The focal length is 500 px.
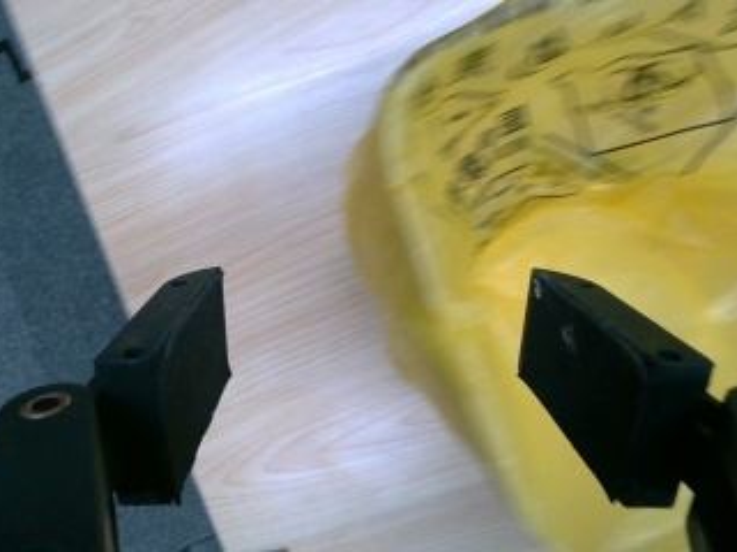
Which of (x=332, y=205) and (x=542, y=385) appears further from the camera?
(x=332, y=205)

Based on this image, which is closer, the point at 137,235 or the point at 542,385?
the point at 542,385

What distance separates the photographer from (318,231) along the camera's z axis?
0.291 metres

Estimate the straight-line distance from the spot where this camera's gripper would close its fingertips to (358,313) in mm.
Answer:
179

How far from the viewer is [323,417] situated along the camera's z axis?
29.7 centimetres

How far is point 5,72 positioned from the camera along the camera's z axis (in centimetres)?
94.3

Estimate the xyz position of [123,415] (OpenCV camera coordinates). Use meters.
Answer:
(-0.035, 0.020, 0.068)

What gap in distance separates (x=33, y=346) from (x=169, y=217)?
0.900m

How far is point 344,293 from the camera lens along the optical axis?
0.959 feet

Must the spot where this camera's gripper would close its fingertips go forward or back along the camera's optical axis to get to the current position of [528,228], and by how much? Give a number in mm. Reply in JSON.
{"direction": "forward", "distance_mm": 148}

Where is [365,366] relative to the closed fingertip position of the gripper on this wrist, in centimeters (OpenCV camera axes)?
(-0.2, 4.5, 18.0)

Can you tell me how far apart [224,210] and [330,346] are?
103mm

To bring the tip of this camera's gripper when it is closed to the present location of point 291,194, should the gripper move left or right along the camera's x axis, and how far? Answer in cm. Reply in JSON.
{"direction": "left", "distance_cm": 4.5}

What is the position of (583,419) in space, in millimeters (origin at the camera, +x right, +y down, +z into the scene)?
(36, 24, 87)

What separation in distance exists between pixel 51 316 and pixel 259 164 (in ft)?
2.951

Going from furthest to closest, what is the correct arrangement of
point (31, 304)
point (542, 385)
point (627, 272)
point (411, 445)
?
point (31, 304) → point (411, 445) → point (627, 272) → point (542, 385)

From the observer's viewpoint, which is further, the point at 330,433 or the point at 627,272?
the point at 330,433

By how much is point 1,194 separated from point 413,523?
106.6cm

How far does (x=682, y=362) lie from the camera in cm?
7.2

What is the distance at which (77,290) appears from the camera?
3.133 feet

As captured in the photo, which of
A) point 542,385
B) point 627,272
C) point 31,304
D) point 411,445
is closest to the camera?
point 542,385

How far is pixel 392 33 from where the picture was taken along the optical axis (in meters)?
0.283

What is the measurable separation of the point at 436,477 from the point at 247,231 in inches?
7.16

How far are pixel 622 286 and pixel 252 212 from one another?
20.6 cm

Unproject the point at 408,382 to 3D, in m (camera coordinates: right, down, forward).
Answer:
(0.023, 0.062, 0.292)

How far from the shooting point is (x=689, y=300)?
0.266m

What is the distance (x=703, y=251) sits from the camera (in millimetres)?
265
